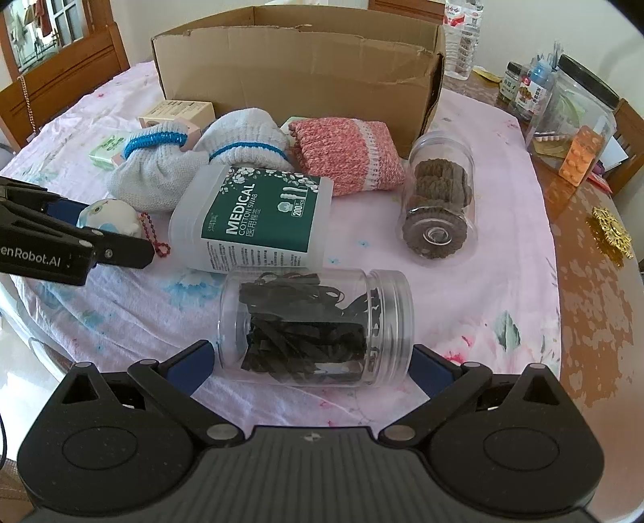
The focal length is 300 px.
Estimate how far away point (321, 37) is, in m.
0.173
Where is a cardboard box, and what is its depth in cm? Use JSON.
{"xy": [287, 60], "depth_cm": 20.0}
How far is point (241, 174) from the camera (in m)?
0.164
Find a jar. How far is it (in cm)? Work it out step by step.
Pixel: (338, 327)
Endpoints: (216, 327), (413, 327)
Size in pixels = 413 - 216 = 197 px
Physical size ≈ 7.8 cm
Depth = focal length · physical size / size in pixels = 300 · 7.8 / 197 = 11.9 cm
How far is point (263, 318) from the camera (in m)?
0.114
